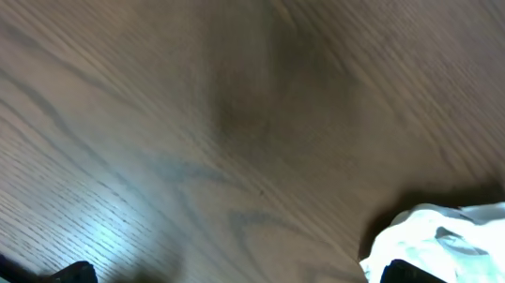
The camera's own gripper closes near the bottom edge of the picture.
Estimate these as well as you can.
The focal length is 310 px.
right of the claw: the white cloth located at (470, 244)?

Yes

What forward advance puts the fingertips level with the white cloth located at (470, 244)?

About 20.5 centimeters, forward only.

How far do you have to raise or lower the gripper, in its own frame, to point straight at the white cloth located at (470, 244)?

Move 15.8 centimeters down.

